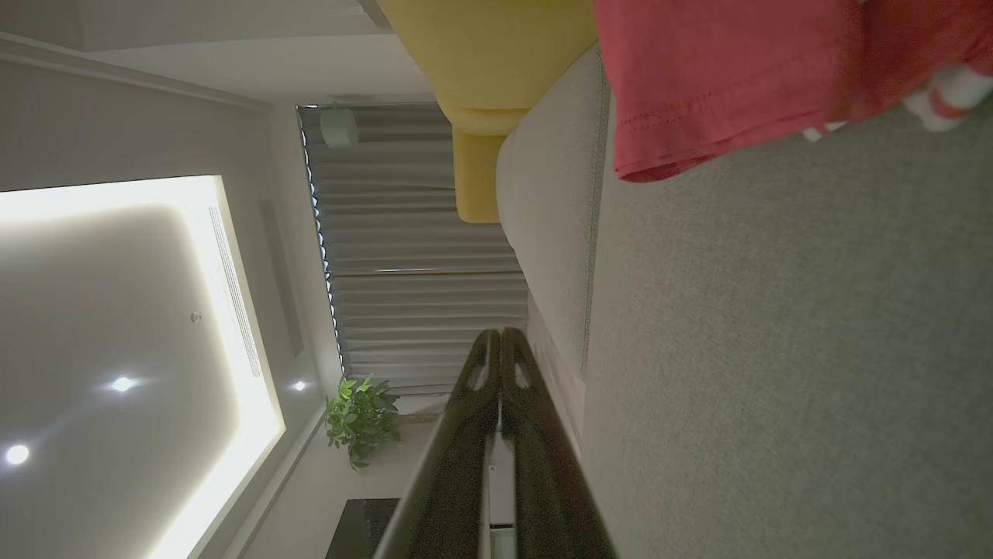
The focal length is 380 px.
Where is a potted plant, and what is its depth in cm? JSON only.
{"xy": [360, 416], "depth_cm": 330.4}
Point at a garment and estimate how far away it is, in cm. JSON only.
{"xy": [735, 72], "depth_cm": 11.7}
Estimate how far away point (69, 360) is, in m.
1.722
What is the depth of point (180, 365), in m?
2.427
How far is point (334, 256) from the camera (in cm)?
372.8
